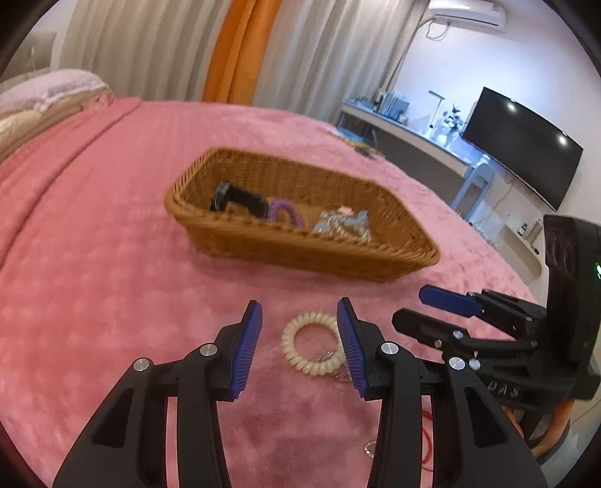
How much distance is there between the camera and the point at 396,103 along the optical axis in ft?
5.794

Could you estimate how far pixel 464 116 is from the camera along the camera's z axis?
131.1 centimetres

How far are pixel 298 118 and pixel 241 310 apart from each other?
1.198m

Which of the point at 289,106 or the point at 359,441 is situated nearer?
the point at 359,441

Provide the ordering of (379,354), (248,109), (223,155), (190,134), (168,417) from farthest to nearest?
(248,109), (190,134), (223,155), (168,417), (379,354)

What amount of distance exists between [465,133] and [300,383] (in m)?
2.031

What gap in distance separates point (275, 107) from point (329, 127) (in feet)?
2.751

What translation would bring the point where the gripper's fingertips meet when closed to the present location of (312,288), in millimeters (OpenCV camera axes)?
(12, 4, 93)

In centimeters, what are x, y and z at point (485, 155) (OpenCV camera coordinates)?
(133.0, -67.2, 116.1)

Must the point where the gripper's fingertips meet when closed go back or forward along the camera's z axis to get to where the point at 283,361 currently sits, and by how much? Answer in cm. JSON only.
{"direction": "forward", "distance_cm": 2.7}

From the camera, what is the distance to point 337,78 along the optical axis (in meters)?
1.695

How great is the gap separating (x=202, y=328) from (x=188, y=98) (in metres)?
1.878

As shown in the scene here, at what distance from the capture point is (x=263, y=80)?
151.7 centimetres

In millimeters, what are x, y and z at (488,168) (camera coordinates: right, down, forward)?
(1261, -540, 1100)

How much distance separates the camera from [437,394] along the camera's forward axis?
62 mm

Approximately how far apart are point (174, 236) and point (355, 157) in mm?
673

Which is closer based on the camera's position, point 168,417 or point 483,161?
point 168,417

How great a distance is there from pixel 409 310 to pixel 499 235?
5.840 ft

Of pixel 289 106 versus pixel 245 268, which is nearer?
pixel 245 268

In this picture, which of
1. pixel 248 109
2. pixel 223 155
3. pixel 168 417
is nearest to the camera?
pixel 168 417

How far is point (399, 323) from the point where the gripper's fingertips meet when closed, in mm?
70

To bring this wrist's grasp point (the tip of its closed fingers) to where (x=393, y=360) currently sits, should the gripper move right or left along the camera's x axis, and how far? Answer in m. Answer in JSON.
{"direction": "right", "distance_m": 0.033}

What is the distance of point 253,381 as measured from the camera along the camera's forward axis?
139 millimetres

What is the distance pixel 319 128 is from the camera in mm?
1025

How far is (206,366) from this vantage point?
0.223 feet

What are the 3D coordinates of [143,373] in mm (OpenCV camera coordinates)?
(-55, 44, 58)

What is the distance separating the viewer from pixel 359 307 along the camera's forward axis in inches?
8.66
